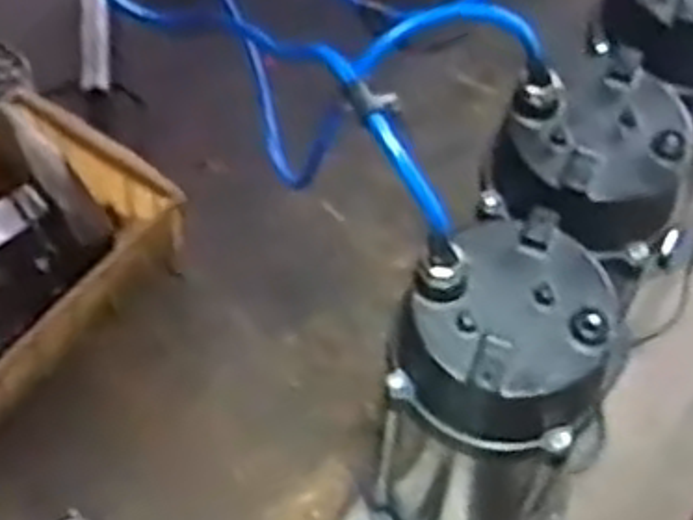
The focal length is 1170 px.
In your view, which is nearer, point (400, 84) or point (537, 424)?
point (537, 424)

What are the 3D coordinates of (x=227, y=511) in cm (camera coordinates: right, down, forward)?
(-8.2, 17.4, 80.4)

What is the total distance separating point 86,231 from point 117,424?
16.2cm

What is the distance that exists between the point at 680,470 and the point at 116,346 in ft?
1.40

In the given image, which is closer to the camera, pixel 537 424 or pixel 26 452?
pixel 537 424

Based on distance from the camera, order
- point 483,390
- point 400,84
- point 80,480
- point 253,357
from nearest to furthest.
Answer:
point 483,390 → point 80,480 → point 253,357 → point 400,84

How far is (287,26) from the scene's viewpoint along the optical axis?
3.779 feet

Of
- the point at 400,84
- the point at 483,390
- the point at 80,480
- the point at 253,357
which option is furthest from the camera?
the point at 400,84

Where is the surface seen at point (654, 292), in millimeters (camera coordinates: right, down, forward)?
(414, 44, 1572)

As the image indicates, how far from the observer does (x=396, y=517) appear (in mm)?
792

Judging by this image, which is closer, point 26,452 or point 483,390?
point 483,390

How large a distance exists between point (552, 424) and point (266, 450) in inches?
10.71

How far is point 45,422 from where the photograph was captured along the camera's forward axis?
0.82 metres

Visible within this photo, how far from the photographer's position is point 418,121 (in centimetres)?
101.4

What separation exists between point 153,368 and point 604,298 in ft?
1.22

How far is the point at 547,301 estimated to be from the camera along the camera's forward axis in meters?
0.62

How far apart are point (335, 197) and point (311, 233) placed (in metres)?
0.04

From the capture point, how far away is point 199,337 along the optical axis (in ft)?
2.90

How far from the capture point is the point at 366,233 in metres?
0.94

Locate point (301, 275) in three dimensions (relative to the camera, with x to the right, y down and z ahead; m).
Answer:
(-0.036, 0.013, 0.957)

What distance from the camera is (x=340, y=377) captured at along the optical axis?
0.87 m

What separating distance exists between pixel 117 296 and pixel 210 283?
2.95 inches

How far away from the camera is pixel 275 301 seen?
96.2 cm
